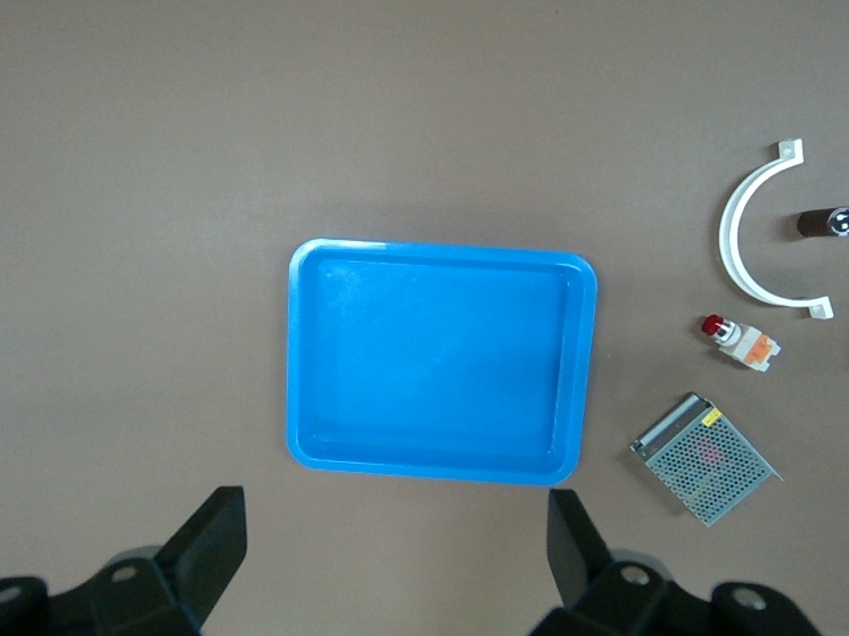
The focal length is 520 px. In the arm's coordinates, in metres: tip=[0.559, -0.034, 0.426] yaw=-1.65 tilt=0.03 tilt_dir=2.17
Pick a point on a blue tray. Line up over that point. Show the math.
Blue tray: at (441, 357)
Spot straight below the gripper: (429, 336)
Gap right in the image: about 0.013 m
Gap up in the image: about -0.024 m
Image right, in the arm's axes = (cos(yaw), sin(yaw)) = (cos(-1.65), sin(-1.65)) = (-0.079, -0.997)
Image up, in the arm's axes = (-sin(yaw), cos(yaw)) = (0.997, -0.079)
Move = gap right * image right + gap up * image up = 0.013 * (-0.079, -0.997) + (-0.024) * (0.997, -0.079) = (-0.025, -0.011) m
Target = tip + move = (0.559, -0.034) + (-0.025, -0.011) = (0.534, -0.045) m
Length of the move = sqrt((-0.025)^2 + (-0.011)^2) = 0.027 m
Lined up already (within 0.02 m)? 0.027 >= 0.02, so no
